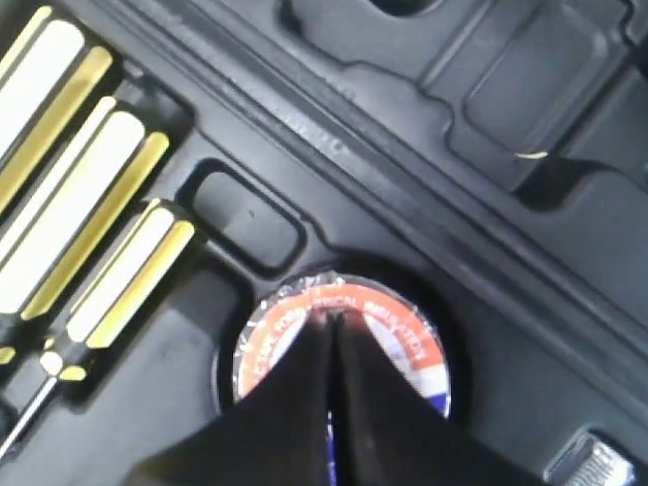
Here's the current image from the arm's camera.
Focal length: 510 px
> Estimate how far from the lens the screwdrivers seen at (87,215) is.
5.0 inches.
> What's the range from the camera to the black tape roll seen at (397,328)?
4.6 inches.
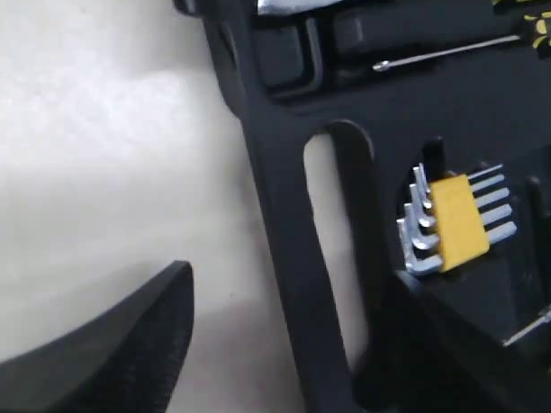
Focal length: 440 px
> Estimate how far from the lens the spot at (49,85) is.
4.9 inches.
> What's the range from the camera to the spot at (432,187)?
6.3 inches.
